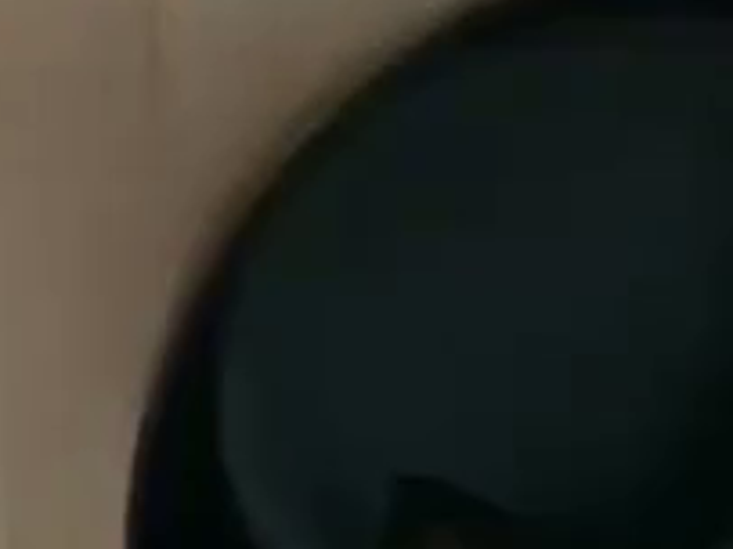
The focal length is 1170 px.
If you measured straight from point (485, 117) to point (658, 493) with a ruler, what would you get? Give it in millimetres. Just the number.
=> 82
What distance separates point (269, 355) from the camera? Give it in millimetres. Just the number.
=> 207
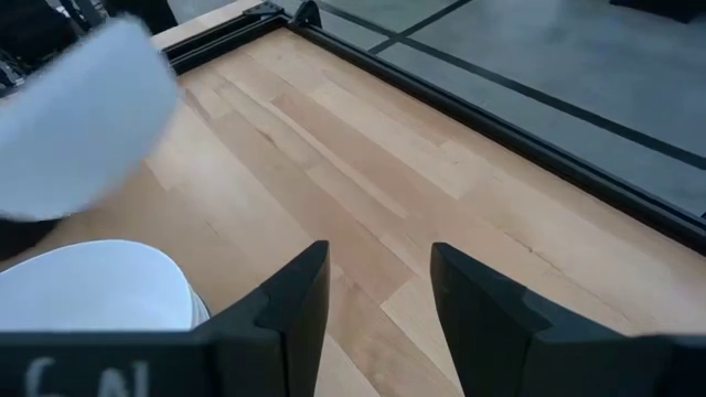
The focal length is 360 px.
If you measured straight from point (654, 308) to point (404, 255) with a ruler, what would you get? Give it in millimetres. Just the number.
=> 212
What distance separates point (242, 218) from the camera? Give it in millimetres. Just the number.
=> 398
